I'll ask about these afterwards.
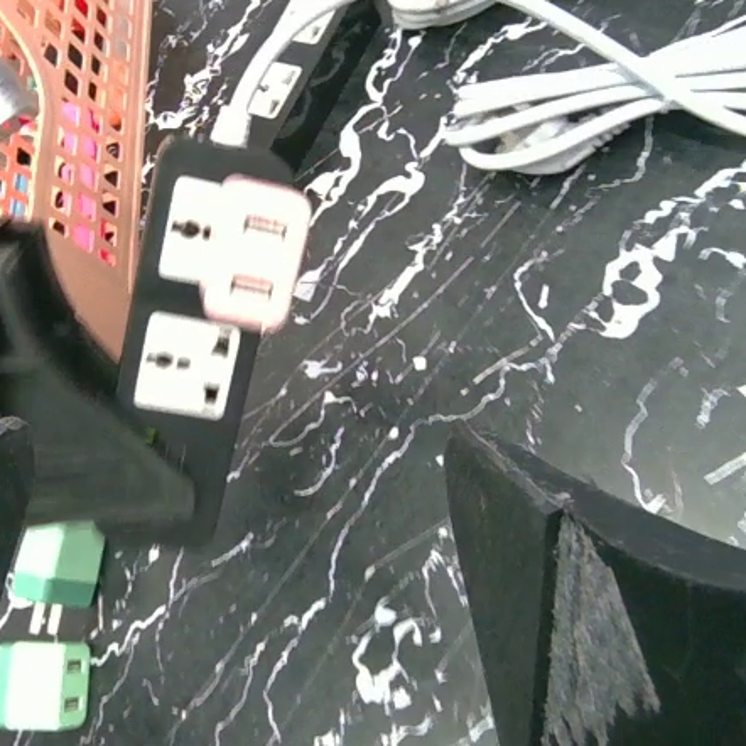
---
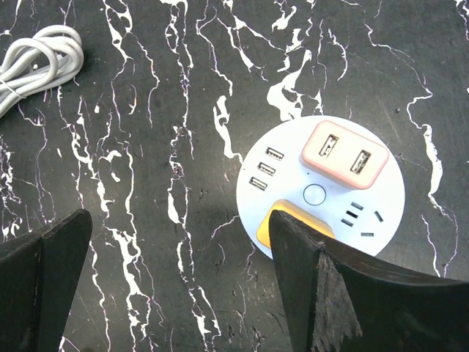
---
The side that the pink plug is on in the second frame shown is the right.
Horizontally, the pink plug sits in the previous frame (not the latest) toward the left.
